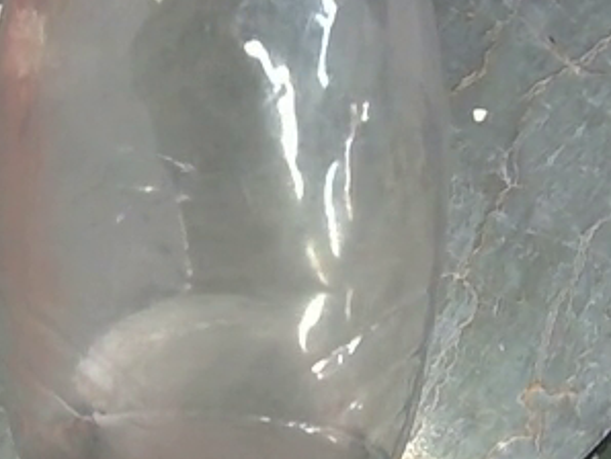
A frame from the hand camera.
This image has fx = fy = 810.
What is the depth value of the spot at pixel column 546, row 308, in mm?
381

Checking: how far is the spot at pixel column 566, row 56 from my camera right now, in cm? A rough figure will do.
41

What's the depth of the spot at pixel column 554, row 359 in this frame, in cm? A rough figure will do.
38

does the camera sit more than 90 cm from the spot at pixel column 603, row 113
No.

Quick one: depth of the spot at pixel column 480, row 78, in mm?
400

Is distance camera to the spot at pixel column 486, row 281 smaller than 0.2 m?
No.

